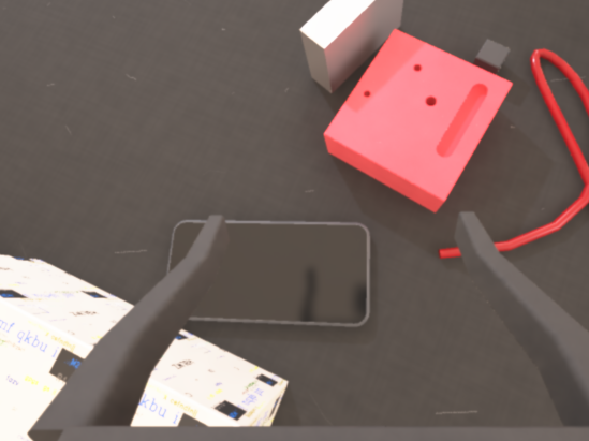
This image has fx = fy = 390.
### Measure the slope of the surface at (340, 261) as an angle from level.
0 degrees

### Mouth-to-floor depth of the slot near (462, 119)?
0.2 inches

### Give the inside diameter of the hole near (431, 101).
0.3 inches

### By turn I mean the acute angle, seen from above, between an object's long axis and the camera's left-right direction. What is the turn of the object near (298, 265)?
3 degrees

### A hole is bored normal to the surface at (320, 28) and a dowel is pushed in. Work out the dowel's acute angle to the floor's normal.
0 degrees

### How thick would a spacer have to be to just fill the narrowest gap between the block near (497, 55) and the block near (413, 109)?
0.7 inches

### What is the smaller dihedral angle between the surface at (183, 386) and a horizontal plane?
90 degrees

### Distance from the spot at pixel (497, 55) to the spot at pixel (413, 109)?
3.3 inches

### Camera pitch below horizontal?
75 degrees

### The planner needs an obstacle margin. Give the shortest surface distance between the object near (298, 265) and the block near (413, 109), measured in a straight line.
1.4 inches

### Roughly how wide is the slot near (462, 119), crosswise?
0.4 inches

